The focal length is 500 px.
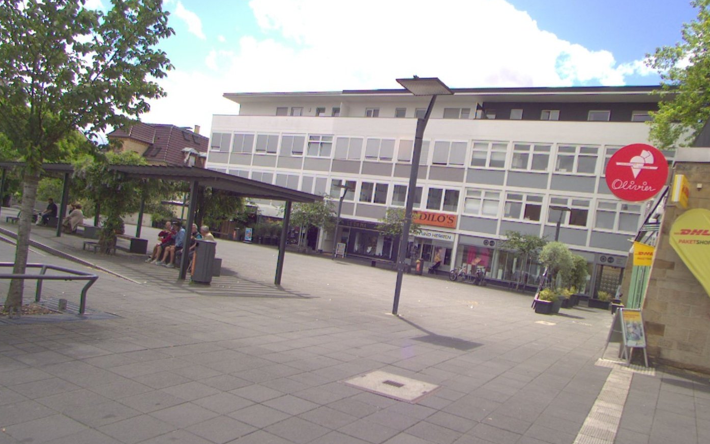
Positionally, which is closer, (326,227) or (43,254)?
(43,254)

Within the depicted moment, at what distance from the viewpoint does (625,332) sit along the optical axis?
8.05m

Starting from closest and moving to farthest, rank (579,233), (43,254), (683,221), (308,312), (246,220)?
(683,221) → (308,312) → (43,254) → (579,233) → (246,220)

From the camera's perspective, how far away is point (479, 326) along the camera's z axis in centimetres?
1126

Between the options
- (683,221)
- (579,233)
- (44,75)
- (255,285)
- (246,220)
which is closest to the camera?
(44,75)

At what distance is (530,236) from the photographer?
96.0 feet

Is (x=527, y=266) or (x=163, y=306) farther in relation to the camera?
(x=527, y=266)

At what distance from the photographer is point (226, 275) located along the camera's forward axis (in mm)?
15038

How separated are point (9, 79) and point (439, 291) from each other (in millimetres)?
17649

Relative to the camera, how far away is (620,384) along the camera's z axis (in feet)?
21.6

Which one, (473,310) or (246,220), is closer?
(473,310)

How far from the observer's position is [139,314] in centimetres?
787

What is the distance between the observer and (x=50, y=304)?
7.86 meters

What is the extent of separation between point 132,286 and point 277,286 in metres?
4.47

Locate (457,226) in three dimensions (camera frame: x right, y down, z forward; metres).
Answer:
(7.49, 0.34, 36.15)

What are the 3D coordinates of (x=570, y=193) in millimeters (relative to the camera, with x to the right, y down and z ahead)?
(14124, -1796, 32308)

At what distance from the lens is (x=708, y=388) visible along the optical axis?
6.78 metres

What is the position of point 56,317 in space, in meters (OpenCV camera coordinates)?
(-4.01, 1.25, 6.95)

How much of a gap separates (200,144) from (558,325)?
184 feet

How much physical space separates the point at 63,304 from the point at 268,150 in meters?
40.1

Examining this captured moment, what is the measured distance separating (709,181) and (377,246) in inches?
1300

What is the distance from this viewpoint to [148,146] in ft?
190

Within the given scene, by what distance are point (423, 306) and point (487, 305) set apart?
4.76 meters
